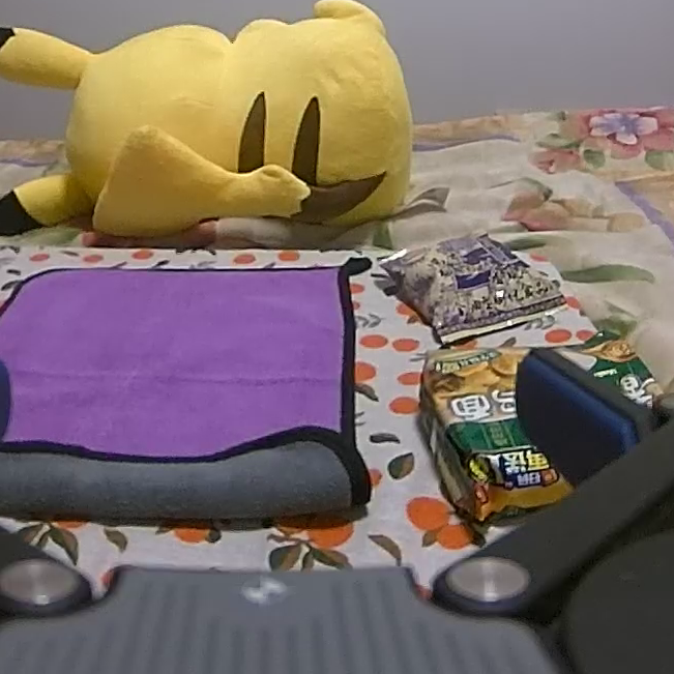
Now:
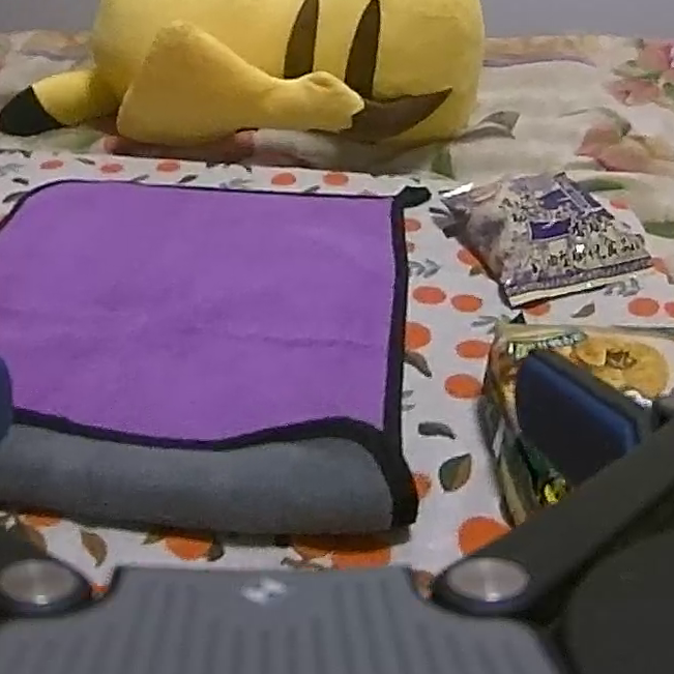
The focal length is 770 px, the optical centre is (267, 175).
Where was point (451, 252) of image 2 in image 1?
[391, 307]
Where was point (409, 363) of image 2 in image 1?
[359, 392]
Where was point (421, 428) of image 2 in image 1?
[372, 437]
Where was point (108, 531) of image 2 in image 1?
[126, 527]
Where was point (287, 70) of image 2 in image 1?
[241, 165]
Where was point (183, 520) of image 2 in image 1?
[186, 513]
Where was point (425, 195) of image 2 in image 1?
[367, 263]
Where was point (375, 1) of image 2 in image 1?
[314, 100]
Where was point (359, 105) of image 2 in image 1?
[306, 191]
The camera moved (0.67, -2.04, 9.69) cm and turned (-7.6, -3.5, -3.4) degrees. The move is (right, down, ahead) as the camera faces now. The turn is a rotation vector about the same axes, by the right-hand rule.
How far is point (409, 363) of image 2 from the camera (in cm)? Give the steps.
Same point in image 1: (359, 392)
Lens distortion: too large to triangulate
Depth ~ 40.7 cm
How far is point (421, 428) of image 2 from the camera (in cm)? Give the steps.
Same point in image 1: (372, 437)
Lens distortion: too large to triangulate
Depth ~ 35.5 cm
